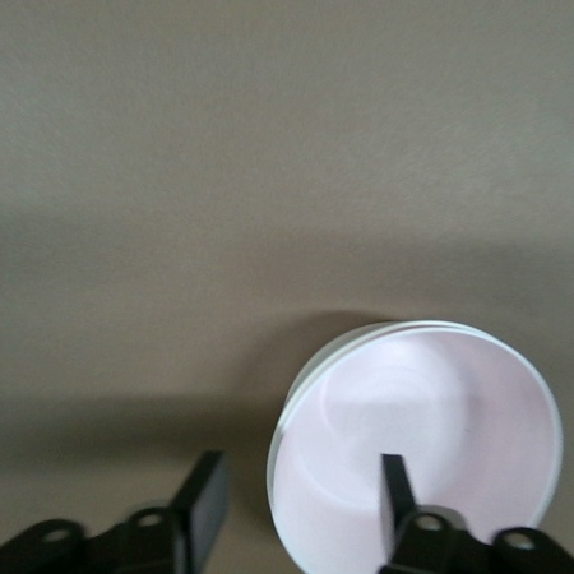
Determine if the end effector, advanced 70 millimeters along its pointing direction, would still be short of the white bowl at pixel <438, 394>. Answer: no
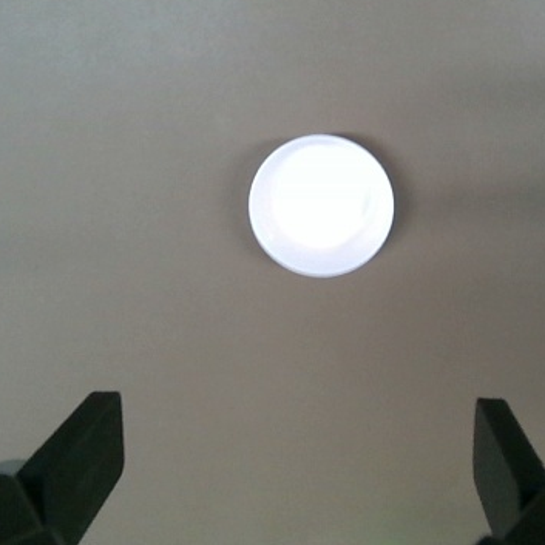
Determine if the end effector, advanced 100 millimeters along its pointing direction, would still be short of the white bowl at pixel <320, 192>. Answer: yes
